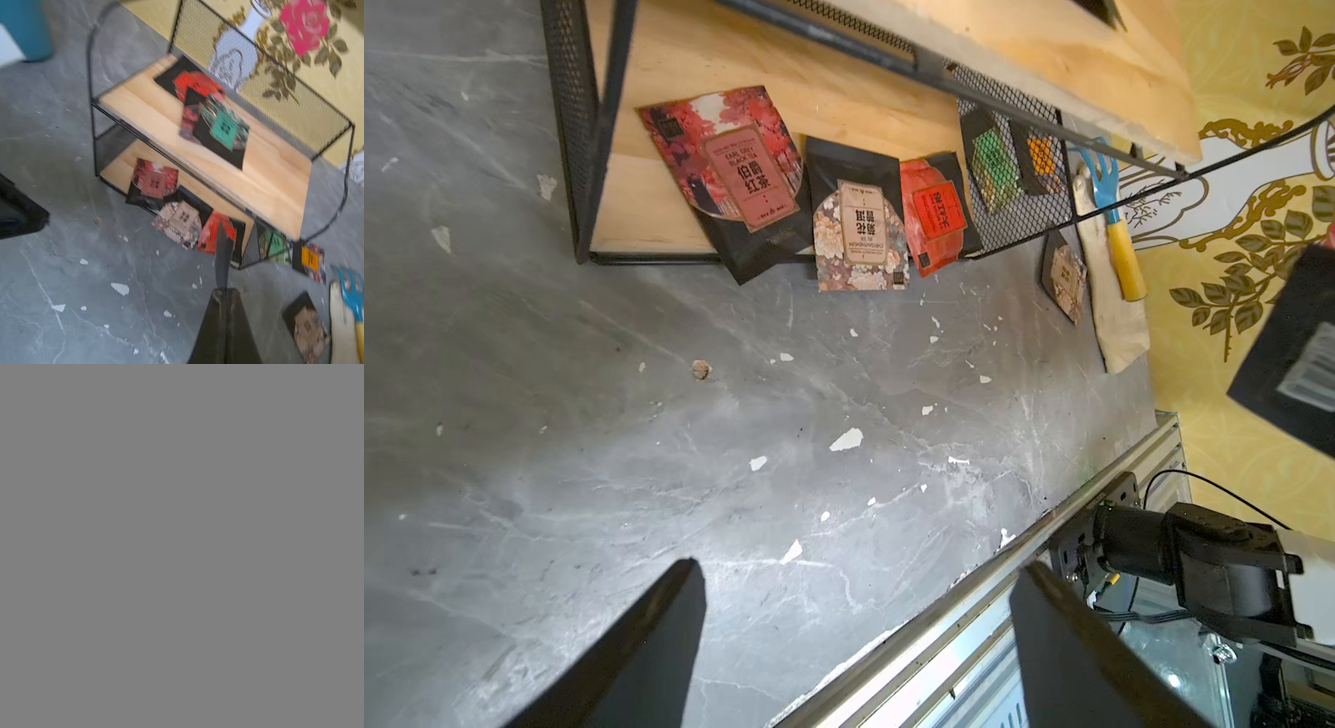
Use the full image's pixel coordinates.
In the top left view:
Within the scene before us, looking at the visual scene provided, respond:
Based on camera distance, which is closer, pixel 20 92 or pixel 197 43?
pixel 20 92

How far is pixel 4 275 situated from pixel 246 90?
67.2cm

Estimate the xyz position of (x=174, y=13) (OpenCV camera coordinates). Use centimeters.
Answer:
(-1.6, -44.8, 60.2)

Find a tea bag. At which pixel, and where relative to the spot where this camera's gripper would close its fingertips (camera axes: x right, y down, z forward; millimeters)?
(208, 239), offset (31, 45, 271)

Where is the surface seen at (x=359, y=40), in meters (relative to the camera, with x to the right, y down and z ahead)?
(0.442, -0.331, 0.437)

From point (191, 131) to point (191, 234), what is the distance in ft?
0.595

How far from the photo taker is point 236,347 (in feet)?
0.196

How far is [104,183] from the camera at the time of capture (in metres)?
0.387

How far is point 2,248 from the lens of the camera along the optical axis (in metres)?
0.315

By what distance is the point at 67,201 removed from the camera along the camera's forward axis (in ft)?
1.178

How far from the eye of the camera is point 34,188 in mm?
358

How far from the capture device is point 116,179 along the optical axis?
39.0 cm

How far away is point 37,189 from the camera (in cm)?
35.8

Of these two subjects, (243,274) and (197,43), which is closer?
(243,274)

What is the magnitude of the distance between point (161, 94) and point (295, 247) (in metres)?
0.389

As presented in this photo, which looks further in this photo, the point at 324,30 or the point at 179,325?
the point at 324,30

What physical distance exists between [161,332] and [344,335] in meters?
0.357

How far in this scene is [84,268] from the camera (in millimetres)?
321
